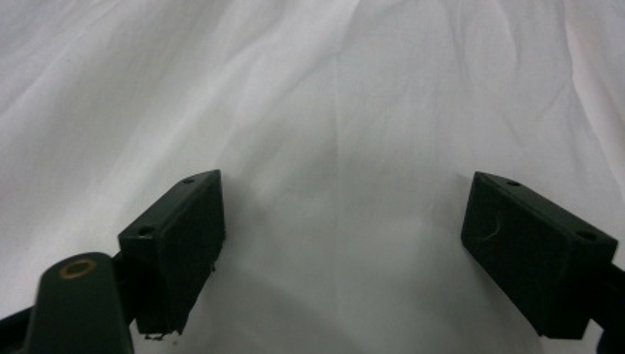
Query: what is distance of the spot at [434, 123] to the camera
Result: ~150 millimetres
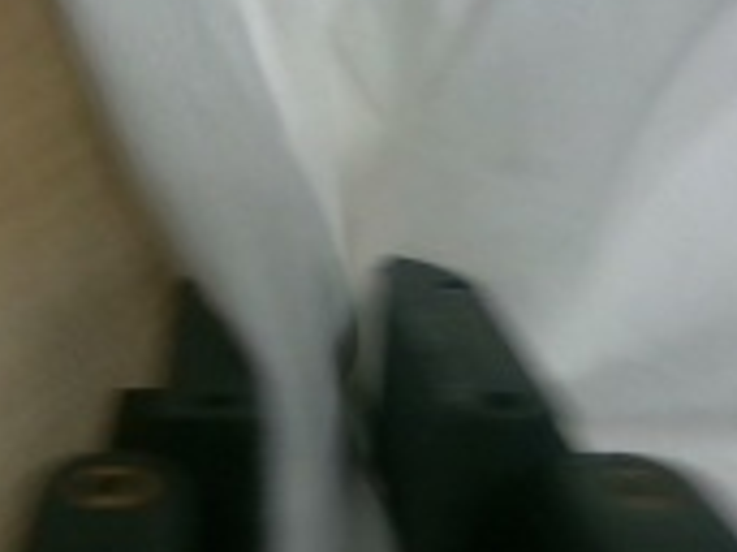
Query: what is distance of the spot at [75, 506] to the camera
Result: ~66 millimetres
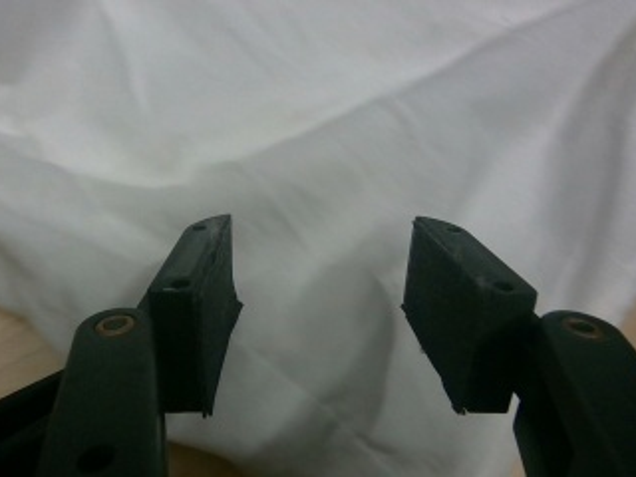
Query: what is distance of the spot at [221, 171] to the camera
Result: ~162 millimetres
